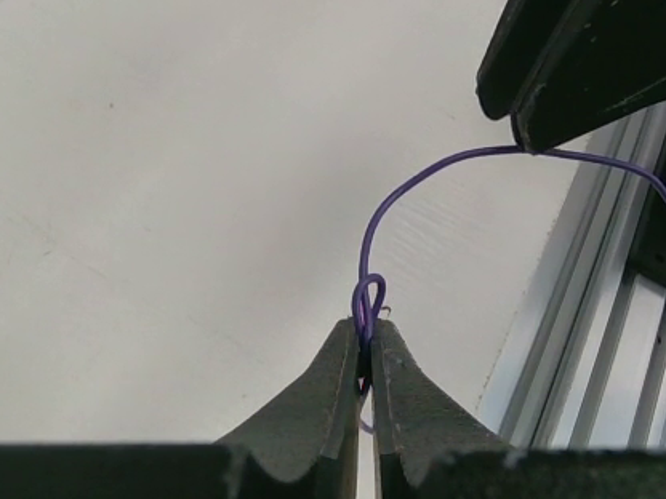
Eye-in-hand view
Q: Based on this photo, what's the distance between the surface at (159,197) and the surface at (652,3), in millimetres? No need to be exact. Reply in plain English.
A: In the real scene, the surface at (159,197) and the surface at (652,3) are separated by 272mm, point to point.
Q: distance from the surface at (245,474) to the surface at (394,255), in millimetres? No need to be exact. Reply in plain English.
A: The distance of the surface at (245,474) from the surface at (394,255) is about 313mm.
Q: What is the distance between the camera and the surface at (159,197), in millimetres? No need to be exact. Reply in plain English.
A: The distance from the camera to the surface at (159,197) comes out to 339mm.
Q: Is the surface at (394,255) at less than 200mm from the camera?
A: no
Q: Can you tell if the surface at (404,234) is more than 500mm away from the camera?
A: no
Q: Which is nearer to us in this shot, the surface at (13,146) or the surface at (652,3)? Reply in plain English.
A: The nearer to the camera, of the surface at (13,146) and the surface at (652,3), is the surface at (652,3).
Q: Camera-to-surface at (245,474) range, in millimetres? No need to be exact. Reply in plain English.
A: The photo places the surface at (245,474) at a depth of 36mm.
